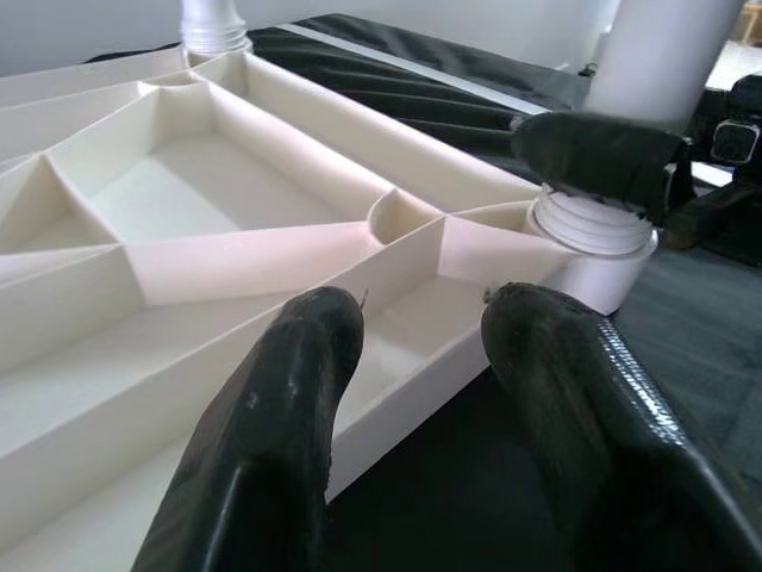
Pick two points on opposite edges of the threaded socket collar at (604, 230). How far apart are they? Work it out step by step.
Actual size ~ 4.4 cm
Endpoints: (534, 208), (644, 243)
Apparent size = sqrt((644 - 534)**2 + (243 - 208)**2) = 115 px
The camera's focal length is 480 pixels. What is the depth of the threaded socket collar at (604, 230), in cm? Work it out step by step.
Distance = focal length * actual size / apparent size = 480 * 4.4 / 115 = 18.4 cm
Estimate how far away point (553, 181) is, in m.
0.177
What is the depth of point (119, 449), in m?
0.143
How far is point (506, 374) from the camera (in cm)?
9.1
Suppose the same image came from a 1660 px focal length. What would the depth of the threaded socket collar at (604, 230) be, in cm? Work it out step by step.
Distance = focal length * actual size / apparent size = 1660 * 4.4 / 115 = 63.5 cm
